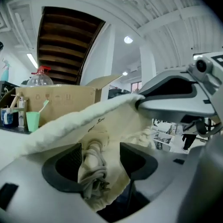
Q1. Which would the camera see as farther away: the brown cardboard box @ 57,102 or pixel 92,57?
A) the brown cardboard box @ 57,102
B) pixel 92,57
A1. B

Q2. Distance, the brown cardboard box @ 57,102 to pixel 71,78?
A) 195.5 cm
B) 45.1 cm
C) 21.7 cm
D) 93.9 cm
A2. A

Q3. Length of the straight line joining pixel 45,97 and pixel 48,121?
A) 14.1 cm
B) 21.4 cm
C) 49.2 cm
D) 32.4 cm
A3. A

